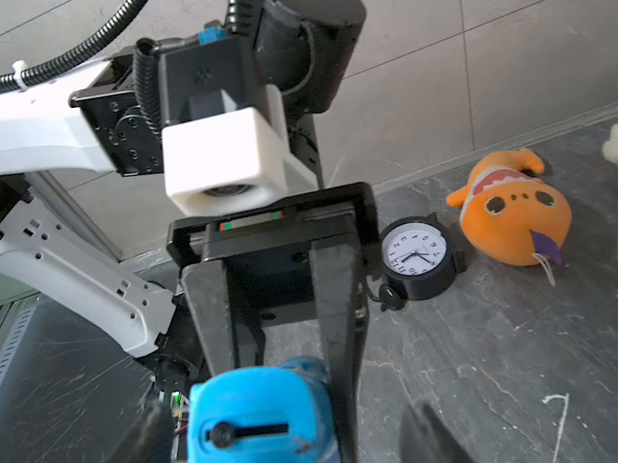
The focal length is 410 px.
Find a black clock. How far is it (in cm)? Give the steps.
Location: (420, 252)
Endpoints: (412, 216), (429, 298)
Span in the image = √((429 - 412)² + (298 - 216)²) = 84 px
Actual span ≈ 10.8 cm
Depth = focal length × actual span / span in the image = 410 × 10.8 / 84 = 52.7 cm
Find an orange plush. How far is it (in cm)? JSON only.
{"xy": [517, 216], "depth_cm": 46.6}
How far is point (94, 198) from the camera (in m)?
0.766
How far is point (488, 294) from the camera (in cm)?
50.5
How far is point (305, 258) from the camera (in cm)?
18.7
